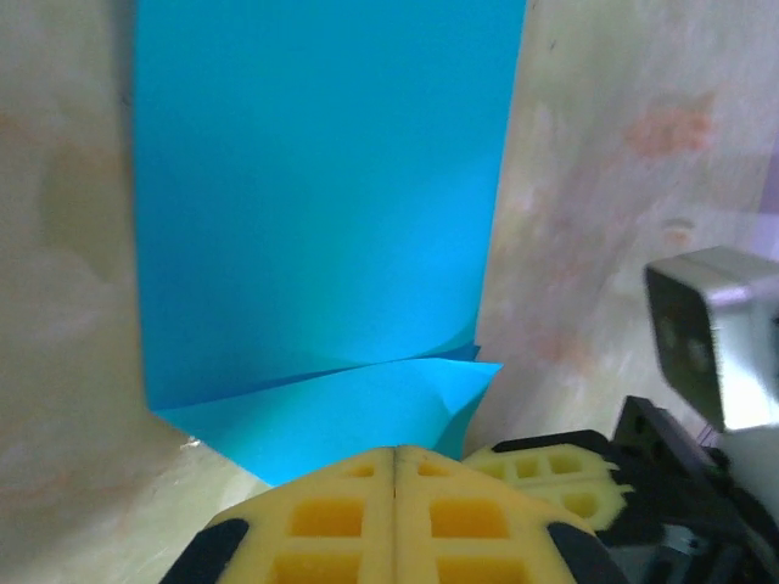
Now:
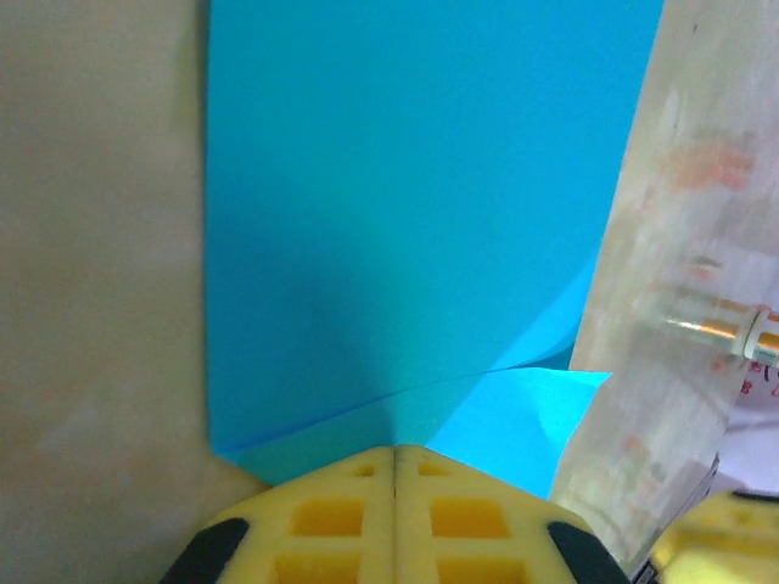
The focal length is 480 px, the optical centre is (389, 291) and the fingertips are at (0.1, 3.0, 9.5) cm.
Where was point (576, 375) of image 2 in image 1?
[473, 365]
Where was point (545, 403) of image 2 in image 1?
[446, 387]
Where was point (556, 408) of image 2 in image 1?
[456, 391]
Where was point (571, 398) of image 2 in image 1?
[469, 384]
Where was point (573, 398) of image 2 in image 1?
[471, 384]
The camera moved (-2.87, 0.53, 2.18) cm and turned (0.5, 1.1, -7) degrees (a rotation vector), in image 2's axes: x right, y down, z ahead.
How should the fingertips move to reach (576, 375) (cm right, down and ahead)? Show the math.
Match in image 1: (473, 365)
Lens distortion: small
Without the rotation = (473, 365) rotated by (-0.5, -1.1, 7) degrees = (454, 378)
Parallax in x = 454 - 576 = -122 px
Pixels from centre = 454 - 389 = 65 px
Depth = (focal length * move right - pixels from centre * move ahead) / parallax = (480 * (-2.87) - 65 * 2.18) / (-122) = (-1377.6 - 141.7) / (-122) = -1519.3 / (-122) = 12.5 cm
Right of the camera = (x - centre x) * depth / focal length = (576 - 389) * 12.5 / 480 = 4.9 cm
Down from the camera = (y - centre y) * depth / focal length = (375 - 291) * 12.5 / 480 = 2.2 cm
Offset = (right, down, depth) - fingertips = (4.9, 2.2, 12.5) - (0.1, 3.0, 9.5) = (4.8, -0.8, 3.0) cm
Is that point where the fingertips would close? no
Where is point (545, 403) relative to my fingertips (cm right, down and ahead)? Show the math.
Match in image 1: (446, 387)
Lens distortion: small
Without the rotation = (446, 387) rotated by (-0.5, -1.1, 7) degrees = (424, 397)
Parallax in x = 424 - 545 = -121 px
Pixels from centre = 424 - 389 = 35 px
Depth = (focal length * move right - pixels from centre * move ahead) / parallax = (480 * (-2.87) - 35 * 2.18) / (-121) = (-1377.6 - 76.3) / (-121) = -1453.9 / (-121) = 12.0 cm
Right of the camera = (x - centre x) * depth / focal length = (545 - 389) * 12.0 / 480 = 3.9 cm
Down from the camera = (y - centre y) * depth / focal length = (403 - 291) * 12.0 / 480 = 2.8 cm
Offset = (right, down, depth) - fingertips = (3.9, 2.8, 12.0) - (0.1, 3.0, 9.5) = (3.8, -0.2, 2.5) cm
Is that point where the fingertips would close? no
